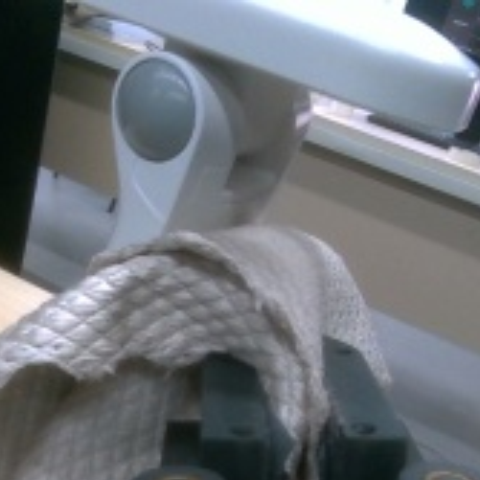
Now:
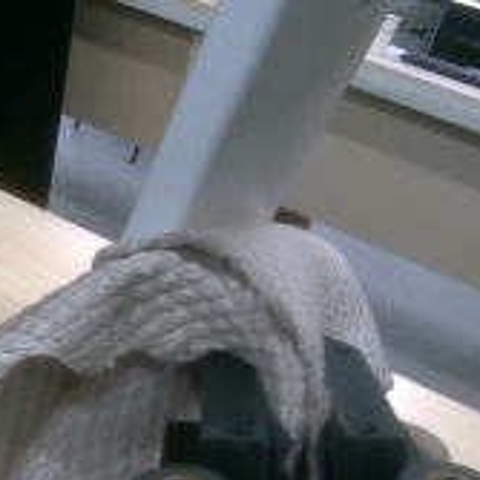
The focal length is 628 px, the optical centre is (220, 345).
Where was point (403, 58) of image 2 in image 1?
[370, 119]
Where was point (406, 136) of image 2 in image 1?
[373, 193]
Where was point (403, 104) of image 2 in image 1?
[369, 164]
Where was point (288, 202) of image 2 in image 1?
hidden
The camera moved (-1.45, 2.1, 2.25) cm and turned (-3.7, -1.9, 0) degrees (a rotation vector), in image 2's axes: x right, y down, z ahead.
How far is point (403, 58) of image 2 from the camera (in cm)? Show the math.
Same point in image 1: (370, 119)
Lens distortion: small
Without the rotation = (370, 119) rotated by (3.7, 1.9, 0) degrees = (396, 70)
Disparity in y = 70 - 58 = 12 px
Pixels from centre = 70 - 345 = -275 px
Depth = (focal length × move down - pixels from centre × move ahead) / disparity = (628 × 2.1 - (-275) × 2.25) / 12 = (1318.8 - (-618.75)) / 12 = 1937.55 / 12 = 161.5 cm
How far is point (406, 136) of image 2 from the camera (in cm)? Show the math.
Same point in image 1: (373, 193)
Lens distortion: small
Without the rotation = (373, 193) rotated by (3.7, 1.9, 0) degrees = (398, 148)
Disparity in y = 148 - 136 = 12 px
Pixels from centre = 148 - 345 = -197 px
Depth = (focal length × move down - pixels from centre × move ahead) / disparity = (628 × 2.1 - (-197) × 2.25) / 12 = (1318.8 - (-443.25)) / 12 = 1762.05 / 12 = 146.8 cm
